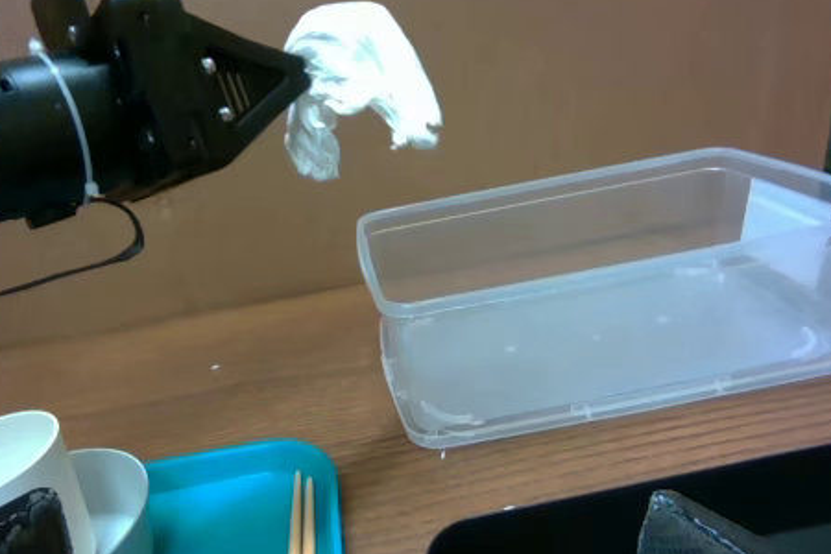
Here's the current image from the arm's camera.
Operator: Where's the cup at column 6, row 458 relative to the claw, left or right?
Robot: left
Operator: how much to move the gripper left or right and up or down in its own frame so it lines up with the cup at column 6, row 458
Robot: 18.2 cm left; 13.3 cm down
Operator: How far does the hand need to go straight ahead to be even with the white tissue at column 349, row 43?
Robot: 23.2 cm
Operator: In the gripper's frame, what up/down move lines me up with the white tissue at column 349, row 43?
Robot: 6.5 cm up
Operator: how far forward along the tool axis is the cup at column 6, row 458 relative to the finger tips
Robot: 17.7 cm
